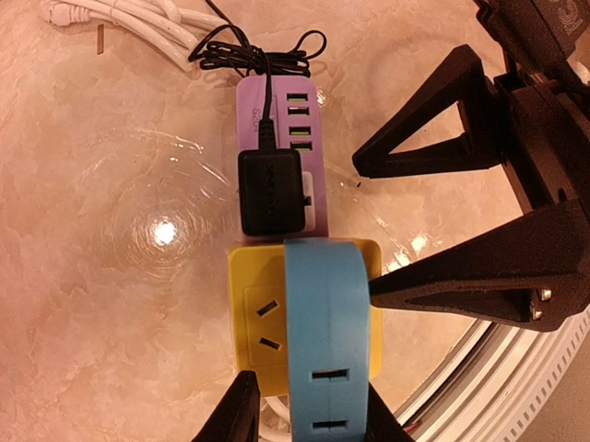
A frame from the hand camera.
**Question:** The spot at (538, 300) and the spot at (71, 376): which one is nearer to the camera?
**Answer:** spot at (538, 300)

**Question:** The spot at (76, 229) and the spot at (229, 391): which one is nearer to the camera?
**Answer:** spot at (229, 391)

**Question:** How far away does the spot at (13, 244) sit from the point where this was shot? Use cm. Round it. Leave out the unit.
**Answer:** 17

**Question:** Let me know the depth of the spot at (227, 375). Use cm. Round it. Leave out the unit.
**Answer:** 20

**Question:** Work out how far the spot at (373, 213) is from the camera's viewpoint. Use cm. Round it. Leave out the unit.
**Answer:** 22

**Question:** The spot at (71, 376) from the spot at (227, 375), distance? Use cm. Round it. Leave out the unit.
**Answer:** 12

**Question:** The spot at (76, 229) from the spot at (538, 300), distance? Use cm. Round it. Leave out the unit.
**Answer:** 25

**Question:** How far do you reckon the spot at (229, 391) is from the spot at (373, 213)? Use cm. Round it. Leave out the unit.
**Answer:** 17

